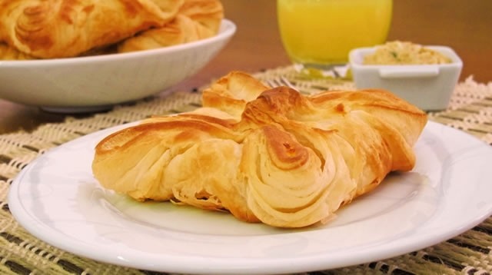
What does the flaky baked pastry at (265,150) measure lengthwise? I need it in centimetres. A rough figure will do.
I make the flaky baked pastry at (265,150) about 14 centimetres.
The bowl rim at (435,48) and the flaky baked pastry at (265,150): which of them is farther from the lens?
Probably the bowl rim.
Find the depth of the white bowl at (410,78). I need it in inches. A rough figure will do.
The white bowl at (410,78) sits about 25 inches away.
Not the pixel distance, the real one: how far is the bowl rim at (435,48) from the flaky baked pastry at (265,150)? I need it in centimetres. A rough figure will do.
Best guess: 27 centimetres.
